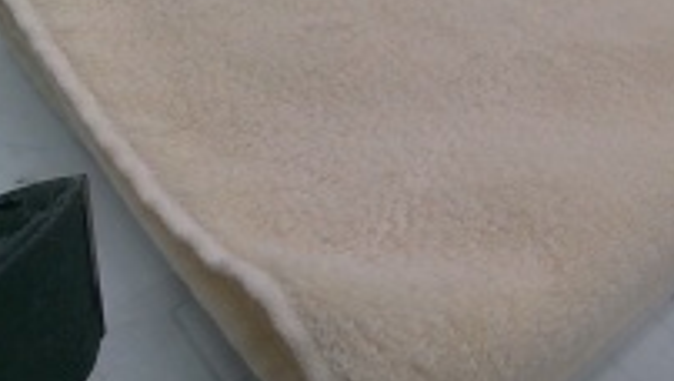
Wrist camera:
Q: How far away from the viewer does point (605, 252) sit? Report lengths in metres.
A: 0.16 m
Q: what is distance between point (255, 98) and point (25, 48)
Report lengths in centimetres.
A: 7 cm
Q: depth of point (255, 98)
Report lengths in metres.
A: 0.18 m
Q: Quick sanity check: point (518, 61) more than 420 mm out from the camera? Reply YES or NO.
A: NO
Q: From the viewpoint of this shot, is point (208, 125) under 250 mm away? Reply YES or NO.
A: YES
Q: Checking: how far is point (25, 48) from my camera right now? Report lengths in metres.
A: 0.20 m
